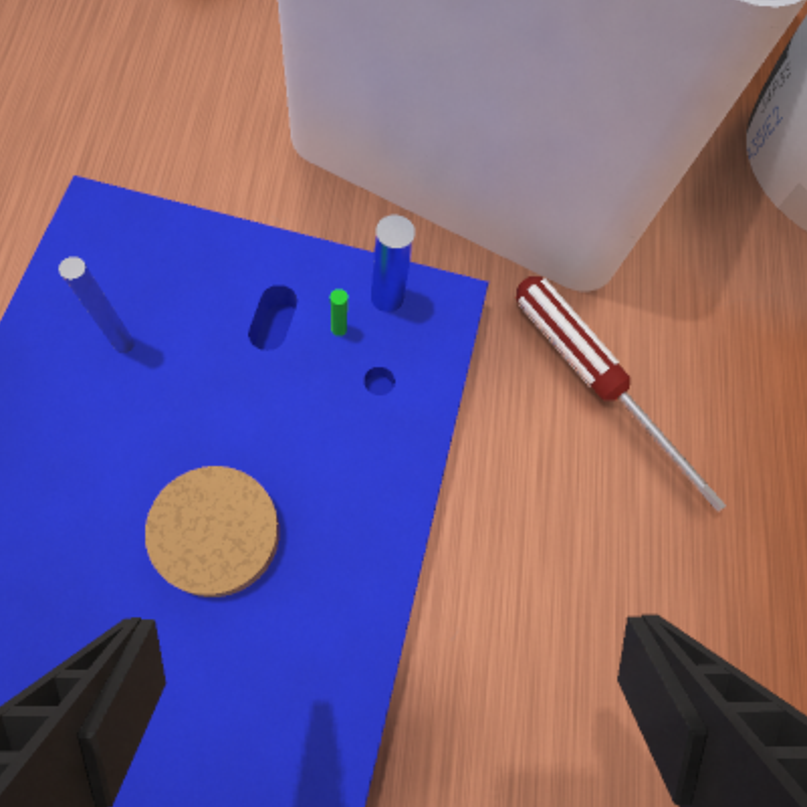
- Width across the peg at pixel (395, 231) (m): 0.012 m
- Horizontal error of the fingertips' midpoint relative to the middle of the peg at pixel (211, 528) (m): 0.062 m
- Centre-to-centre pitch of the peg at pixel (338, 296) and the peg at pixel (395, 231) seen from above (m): 0.022 m
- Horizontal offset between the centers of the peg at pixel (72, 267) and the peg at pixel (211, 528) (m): 0.076 m
